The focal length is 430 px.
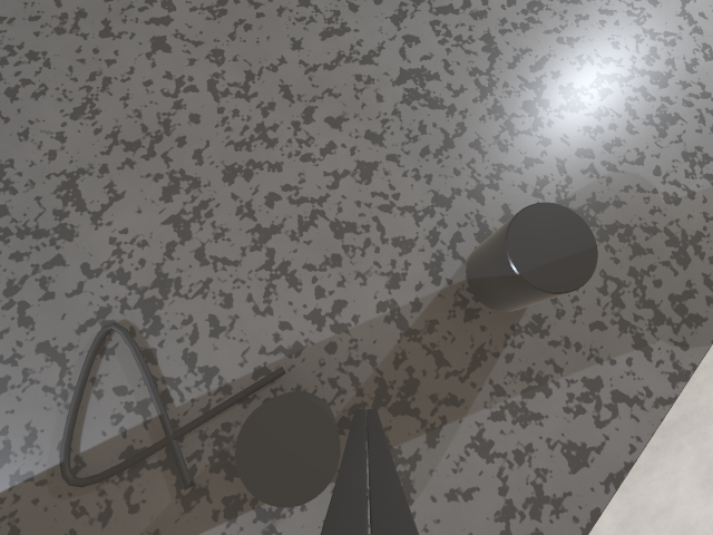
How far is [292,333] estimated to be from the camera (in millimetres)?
261

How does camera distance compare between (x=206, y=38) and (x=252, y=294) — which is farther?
(x=206, y=38)

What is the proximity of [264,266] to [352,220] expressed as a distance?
0.211 feet

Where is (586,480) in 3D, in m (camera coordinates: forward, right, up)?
(0.252, 0.135, -0.125)

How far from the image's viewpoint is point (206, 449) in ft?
0.794

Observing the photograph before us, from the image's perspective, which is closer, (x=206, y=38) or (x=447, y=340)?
(x=447, y=340)

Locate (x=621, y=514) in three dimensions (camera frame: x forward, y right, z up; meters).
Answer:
(0.718, 0.443, -0.413)

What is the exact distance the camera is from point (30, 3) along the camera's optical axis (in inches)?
11.95

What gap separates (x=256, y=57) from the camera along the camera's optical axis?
306 mm

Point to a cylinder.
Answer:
(289, 449)

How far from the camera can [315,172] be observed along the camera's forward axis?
0.943ft

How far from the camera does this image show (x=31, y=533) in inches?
8.93

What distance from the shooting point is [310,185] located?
285 mm

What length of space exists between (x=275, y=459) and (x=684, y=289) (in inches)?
11.02

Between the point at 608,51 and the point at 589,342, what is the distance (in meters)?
0.224

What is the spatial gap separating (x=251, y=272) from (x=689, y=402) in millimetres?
876

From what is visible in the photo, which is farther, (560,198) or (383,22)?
(383,22)

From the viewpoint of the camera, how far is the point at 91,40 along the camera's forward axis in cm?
30.0
